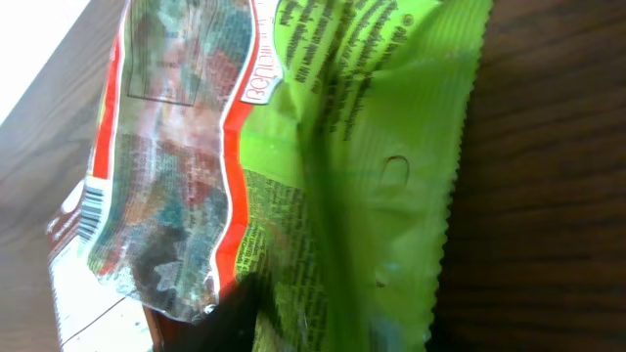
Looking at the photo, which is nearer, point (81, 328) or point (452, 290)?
point (452, 290)

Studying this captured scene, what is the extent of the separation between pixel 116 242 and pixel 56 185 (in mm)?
210

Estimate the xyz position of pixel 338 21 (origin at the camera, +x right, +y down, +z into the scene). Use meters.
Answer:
(0.006, -0.042, 0.086)

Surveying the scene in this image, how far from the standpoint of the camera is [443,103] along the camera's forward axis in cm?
8.3

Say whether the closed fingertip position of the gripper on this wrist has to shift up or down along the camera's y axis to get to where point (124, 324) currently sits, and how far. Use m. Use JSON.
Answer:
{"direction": "down", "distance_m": 0.028}

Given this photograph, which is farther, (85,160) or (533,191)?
(85,160)

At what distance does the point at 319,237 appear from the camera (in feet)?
0.282

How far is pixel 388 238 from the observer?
8.1cm

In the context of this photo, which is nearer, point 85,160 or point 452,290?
point 452,290

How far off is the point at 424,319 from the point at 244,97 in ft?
0.250

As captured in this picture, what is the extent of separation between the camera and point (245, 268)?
9.1 centimetres

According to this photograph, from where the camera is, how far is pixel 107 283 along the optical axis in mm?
132

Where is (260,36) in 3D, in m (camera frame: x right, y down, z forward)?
(-0.016, -0.041, 0.093)

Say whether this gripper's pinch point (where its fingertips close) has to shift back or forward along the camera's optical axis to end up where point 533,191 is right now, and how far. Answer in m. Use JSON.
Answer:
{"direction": "back", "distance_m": 0.019}

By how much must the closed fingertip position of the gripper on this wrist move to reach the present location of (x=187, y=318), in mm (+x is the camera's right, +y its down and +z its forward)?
(-43, 14, 11)

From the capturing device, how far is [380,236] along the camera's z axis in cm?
8.2

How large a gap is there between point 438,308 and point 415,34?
0.245 feet

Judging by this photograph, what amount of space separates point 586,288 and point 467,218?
0.093 feet

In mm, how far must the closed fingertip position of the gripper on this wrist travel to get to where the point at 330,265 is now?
15

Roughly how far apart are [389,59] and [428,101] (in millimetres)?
15

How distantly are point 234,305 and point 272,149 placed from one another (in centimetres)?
4.2

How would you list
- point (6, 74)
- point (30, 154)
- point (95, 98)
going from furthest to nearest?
point (6, 74), point (30, 154), point (95, 98)

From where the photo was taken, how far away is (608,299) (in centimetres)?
6.8

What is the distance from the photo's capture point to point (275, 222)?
0.289 feet

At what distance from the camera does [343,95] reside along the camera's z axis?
8.7 cm

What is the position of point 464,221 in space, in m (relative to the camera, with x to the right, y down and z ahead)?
(0.040, 0.012, 0.085)

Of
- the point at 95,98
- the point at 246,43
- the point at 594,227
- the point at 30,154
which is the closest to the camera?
the point at 594,227
